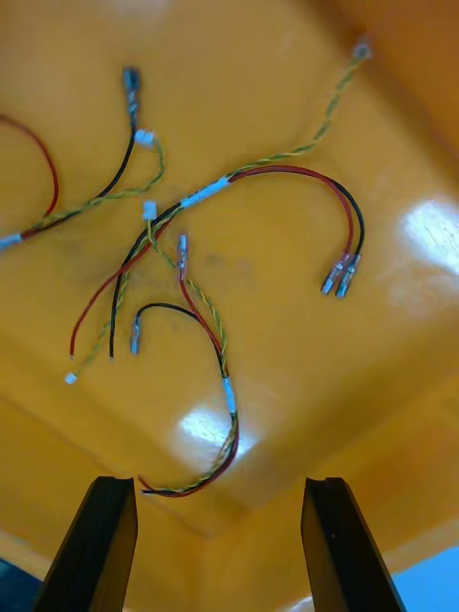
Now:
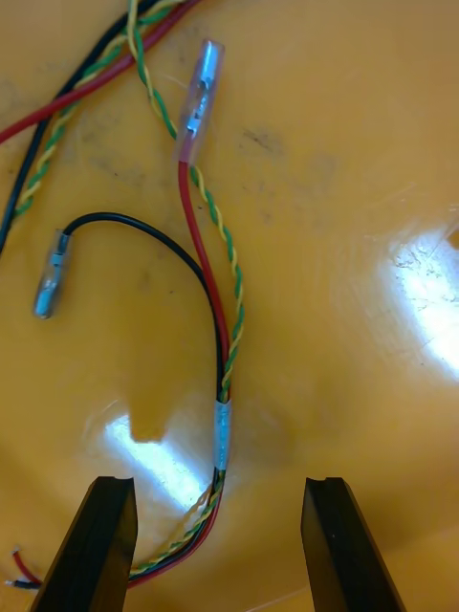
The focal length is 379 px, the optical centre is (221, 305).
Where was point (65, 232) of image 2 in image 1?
[137, 315]
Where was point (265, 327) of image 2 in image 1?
[236, 338]
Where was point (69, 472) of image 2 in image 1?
[159, 428]
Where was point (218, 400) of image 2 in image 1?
[223, 377]
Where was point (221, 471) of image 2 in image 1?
[234, 414]
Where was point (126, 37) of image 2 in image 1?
[148, 237]
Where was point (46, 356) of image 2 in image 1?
[138, 371]
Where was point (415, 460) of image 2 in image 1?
[333, 390]
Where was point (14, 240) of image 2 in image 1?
[115, 322]
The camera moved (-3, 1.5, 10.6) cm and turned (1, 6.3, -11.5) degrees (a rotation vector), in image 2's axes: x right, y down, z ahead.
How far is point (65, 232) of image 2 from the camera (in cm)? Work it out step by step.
Same point in image 1: (137, 315)
Lens distortion: small
Without the rotation = (137, 315) rotated by (-1, -6.3, 11.5) degrees = (91, 300)
Disparity in y = 300 - 232 = 68 px
Pixels from centre = 300 - 305 = -5 px
Depth = (focal length · move down - pixels from centre · move ahead) / disparity = (379 · 1.5 - (-5) · 10.6) / 68 = (568.5 - (-53)) / 68 = 621.5 / 68 = 9.1 cm
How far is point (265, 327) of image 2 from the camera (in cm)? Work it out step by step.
Same point in image 1: (236, 338)
Lens distortion: small
Without the rotation = (236, 338) rotated by (-1, -6.3, 11.5) degrees = (187, 343)
Disparity in x = 187 - 265 = -78 px
Pixels from centre = 187 - 221 = -34 px
Depth = (focal length · move right - pixels from centre · move ahead) / disparity = (379 · (-3) - (-34) · 10.6) / (-78) = (-1137 - (-360.4)) / (-78) = -776.6 / (-78) = 10.0 cm
